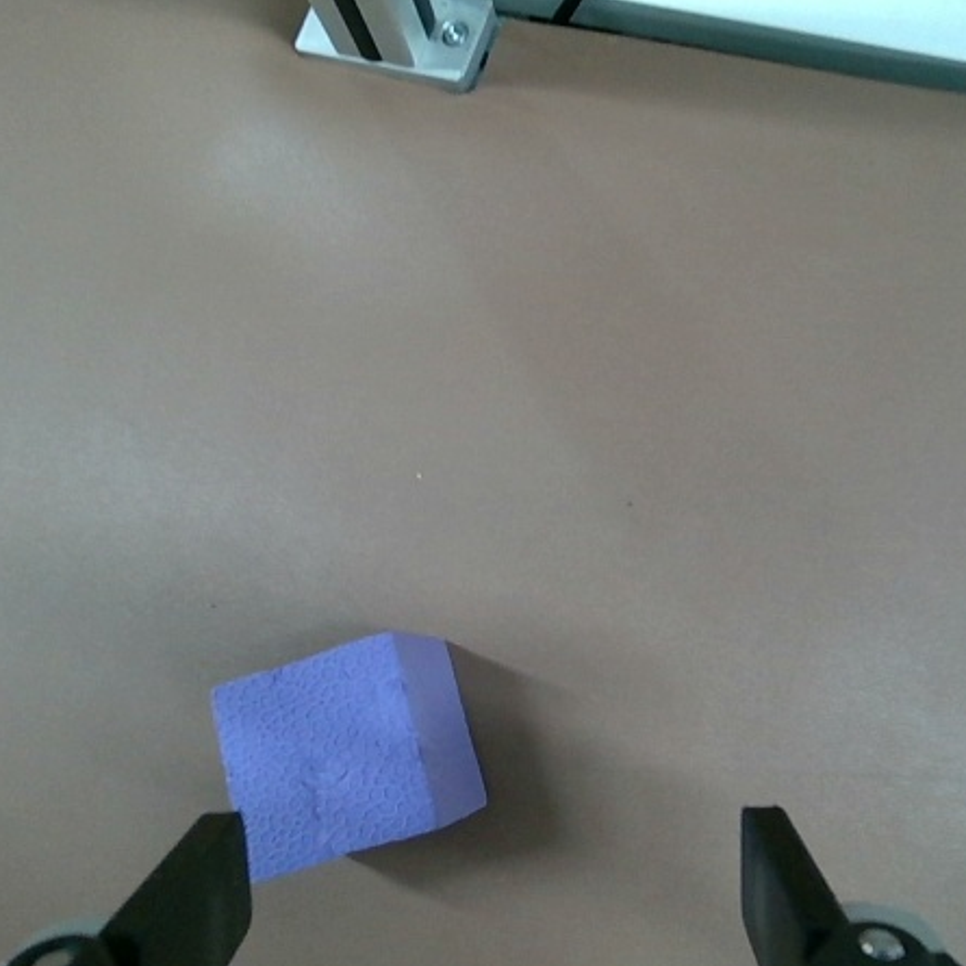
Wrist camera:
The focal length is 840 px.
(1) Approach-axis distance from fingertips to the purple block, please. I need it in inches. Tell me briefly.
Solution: About 2.9 inches, forward only.
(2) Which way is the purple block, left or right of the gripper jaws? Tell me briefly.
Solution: Confirmed: left.
